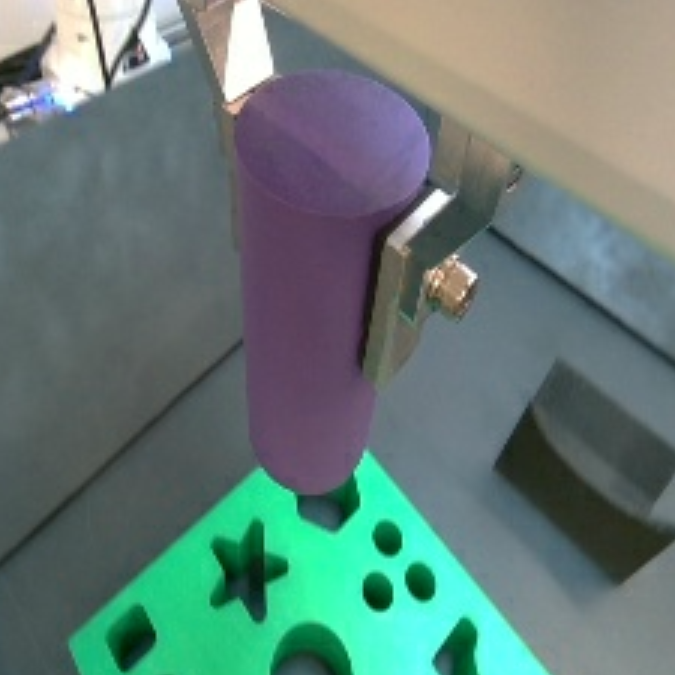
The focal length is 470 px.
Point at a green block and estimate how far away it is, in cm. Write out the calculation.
Position in the image: (181, 664)
Edge pixels: (100, 610), (496, 610)
Size in pixels = 496 - 100 = 396 px
True size ≈ 26.2 cm
Depth = focal length * true size / size in pixels = 470 * 26.2 / 396 = 31.1 cm
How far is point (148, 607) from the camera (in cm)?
30.5
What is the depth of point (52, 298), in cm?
37.4
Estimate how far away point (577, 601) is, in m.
0.371
